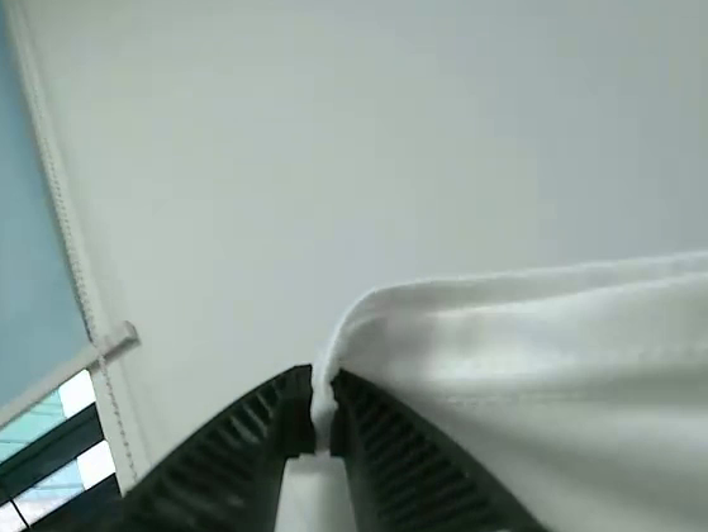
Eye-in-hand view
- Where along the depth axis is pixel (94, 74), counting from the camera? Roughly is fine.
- About 19 inches
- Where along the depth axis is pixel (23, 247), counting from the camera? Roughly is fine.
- About 20 inches
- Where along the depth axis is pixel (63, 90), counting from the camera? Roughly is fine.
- About 20 inches
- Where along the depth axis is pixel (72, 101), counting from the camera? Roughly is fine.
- About 19 inches
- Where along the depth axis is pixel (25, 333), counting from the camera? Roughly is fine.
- About 19 inches
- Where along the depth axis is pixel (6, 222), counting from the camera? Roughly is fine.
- About 21 inches
